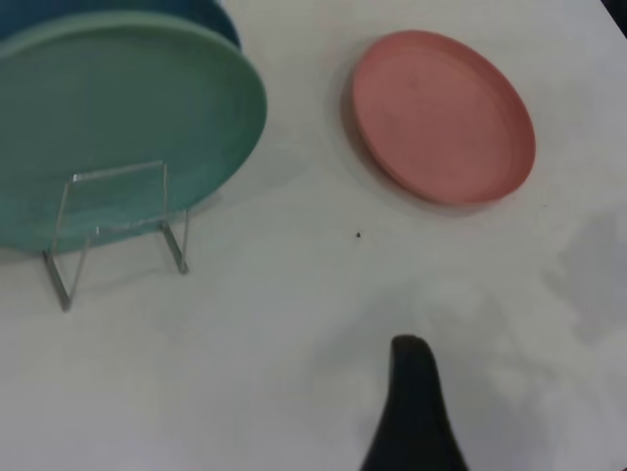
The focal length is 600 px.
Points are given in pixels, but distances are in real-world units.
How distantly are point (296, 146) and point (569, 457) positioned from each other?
1.152ft

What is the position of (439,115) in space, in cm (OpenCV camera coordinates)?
(12.0, -12.9, 60.8)

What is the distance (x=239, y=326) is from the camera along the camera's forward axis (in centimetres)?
45.1

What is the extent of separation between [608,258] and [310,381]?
353mm

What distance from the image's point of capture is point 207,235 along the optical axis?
0.47m

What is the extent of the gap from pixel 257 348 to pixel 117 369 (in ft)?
0.32

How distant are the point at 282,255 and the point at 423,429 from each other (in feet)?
1.31

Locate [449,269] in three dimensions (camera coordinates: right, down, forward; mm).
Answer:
(116, 24, 539)

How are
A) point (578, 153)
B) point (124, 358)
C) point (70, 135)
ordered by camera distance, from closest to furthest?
point (70, 135) < point (124, 358) < point (578, 153)

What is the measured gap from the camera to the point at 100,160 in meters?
0.38

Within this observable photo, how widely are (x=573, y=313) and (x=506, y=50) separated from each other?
31.6cm

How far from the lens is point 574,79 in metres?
0.72

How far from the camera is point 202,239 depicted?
0.47 m

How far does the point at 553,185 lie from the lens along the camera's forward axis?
2.066 ft

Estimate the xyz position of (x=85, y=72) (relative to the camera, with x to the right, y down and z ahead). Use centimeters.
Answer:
(-12.2, -8.9, 31.5)

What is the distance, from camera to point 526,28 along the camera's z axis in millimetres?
728

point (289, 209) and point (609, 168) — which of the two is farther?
point (609, 168)

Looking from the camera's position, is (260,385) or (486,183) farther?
(486,183)

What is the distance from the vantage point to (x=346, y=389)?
46.0 cm

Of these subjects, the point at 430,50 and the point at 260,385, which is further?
the point at 430,50

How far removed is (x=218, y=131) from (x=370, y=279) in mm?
186

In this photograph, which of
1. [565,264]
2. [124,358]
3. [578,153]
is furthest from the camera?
[578,153]

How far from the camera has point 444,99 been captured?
0.62 m
